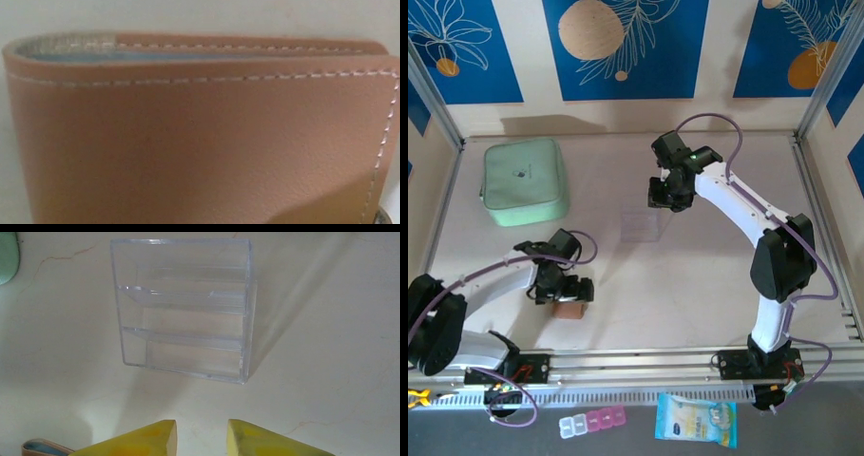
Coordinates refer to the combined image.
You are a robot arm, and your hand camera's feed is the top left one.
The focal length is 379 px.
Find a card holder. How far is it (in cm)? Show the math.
Position in the image: (203, 188)
Opposite edges: (29, 196), (380, 196)
Size in the image = 380 - 29 = 351 px
Actual size ≈ 7.1 cm
Depth = focal length * actual size / size in the image = 379 * 7.1 / 351 = 7.7 cm
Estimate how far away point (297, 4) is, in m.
0.080
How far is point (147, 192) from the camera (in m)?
0.067
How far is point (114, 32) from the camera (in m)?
0.076
